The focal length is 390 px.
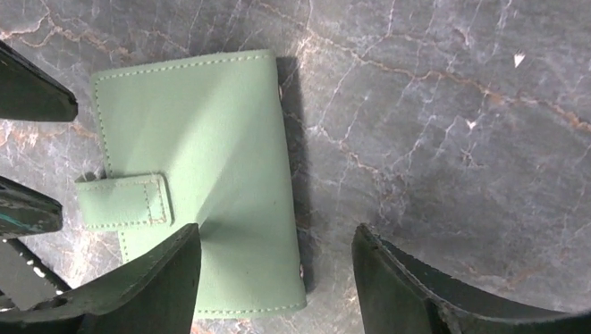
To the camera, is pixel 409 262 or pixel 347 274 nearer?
pixel 409 262

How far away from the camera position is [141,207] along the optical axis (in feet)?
0.498

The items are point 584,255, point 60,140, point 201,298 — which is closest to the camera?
point 584,255

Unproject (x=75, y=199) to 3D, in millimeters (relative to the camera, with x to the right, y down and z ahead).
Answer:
(-121, 18, 207)

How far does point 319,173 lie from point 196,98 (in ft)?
0.183

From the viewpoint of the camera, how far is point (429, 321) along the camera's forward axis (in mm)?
72

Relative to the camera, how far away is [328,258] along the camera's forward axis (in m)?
0.161

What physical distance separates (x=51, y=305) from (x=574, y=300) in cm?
15.6

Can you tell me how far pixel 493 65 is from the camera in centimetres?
13.1

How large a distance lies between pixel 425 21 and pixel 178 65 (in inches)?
3.47

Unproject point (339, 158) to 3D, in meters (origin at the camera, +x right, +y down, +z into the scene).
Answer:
(0.017, -0.003, 0.153)

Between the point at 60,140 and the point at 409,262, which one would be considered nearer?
the point at 409,262

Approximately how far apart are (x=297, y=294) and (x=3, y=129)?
0.650 feet

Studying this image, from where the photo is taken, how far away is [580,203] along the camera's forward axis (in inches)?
5.02

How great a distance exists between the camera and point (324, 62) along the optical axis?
0.490 ft

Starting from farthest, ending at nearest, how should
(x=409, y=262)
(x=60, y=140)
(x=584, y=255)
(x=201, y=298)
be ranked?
(x=60, y=140), (x=201, y=298), (x=584, y=255), (x=409, y=262)

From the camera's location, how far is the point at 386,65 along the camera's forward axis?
0.142 m

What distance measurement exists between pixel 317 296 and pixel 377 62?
9.8 centimetres

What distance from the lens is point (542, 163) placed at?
0.130 meters

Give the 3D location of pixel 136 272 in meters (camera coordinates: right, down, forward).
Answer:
(-0.039, 0.026, 0.092)

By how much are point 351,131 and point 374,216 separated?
34mm

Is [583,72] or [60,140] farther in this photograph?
[60,140]

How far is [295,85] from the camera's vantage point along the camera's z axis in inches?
6.09
